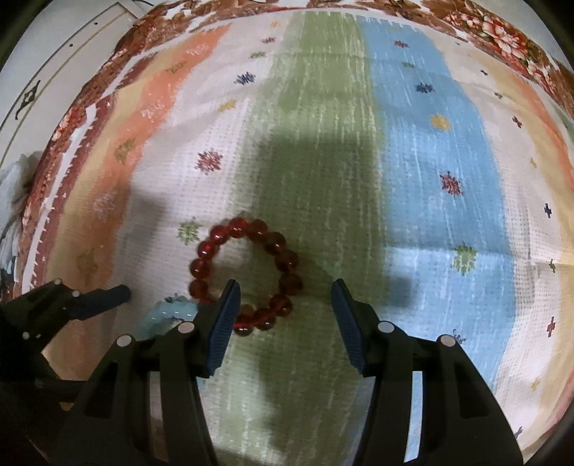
**What is the depth value of pixel (195,274)?**
13 cm

**I'd like the distance from the camera to pixel (102,231).**
17 cm

**Is pixel (415,82) farther from the camera than pixel (452,262)? Answer yes or no.**
yes

**Is pixel (161,142) or pixel (203,388) the nearer one?**
pixel (203,388)

